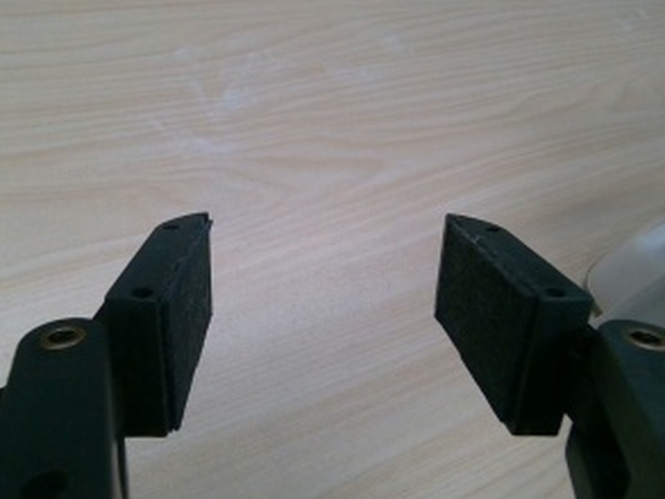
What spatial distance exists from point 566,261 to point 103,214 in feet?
0.74

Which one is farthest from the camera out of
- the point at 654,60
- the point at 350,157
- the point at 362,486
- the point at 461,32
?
the point at 654,60

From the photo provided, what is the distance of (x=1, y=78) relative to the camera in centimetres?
23.4

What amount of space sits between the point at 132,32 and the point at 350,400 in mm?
242

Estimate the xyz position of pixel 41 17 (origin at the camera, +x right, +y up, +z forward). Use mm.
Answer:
(-167, 134, 269)

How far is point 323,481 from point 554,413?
0.10m

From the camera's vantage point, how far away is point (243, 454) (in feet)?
0.54

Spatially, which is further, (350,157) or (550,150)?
(550,150)

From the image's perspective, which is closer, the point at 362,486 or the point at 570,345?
the point at 570,345

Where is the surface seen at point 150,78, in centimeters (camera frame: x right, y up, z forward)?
(-10.0, 9.4, 26.2)

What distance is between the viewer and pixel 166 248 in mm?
91

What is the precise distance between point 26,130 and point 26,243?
6.7 centimetres

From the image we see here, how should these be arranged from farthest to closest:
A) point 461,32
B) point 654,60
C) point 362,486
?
1. point 654,60
2. point 461,32
3. point 362,486

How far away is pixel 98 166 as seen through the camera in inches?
8.56

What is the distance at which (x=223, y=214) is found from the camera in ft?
0.72

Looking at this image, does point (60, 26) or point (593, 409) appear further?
point (60, 26)

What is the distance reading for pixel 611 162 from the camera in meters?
0.32

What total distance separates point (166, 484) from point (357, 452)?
0.07 m

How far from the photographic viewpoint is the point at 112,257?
19.3cm

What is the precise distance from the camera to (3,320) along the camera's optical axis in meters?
0.17

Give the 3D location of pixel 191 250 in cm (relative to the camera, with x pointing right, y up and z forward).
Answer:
(-2.7, 0.0, 9.2)

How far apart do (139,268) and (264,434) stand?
0.352 ft

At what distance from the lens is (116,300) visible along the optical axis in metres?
0.07
